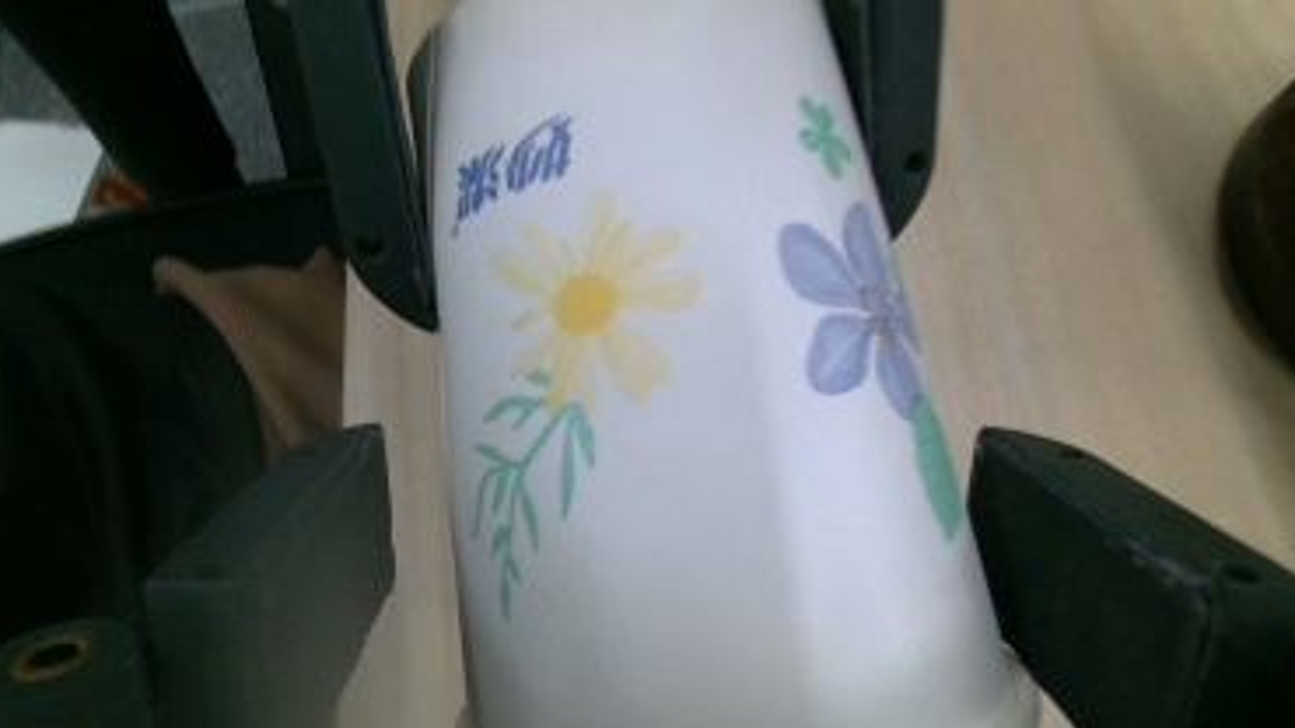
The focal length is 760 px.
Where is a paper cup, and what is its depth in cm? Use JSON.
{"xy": [747, 677], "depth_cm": 6.2}
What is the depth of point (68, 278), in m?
0.377
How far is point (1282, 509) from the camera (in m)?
0.147
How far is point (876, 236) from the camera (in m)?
0.078
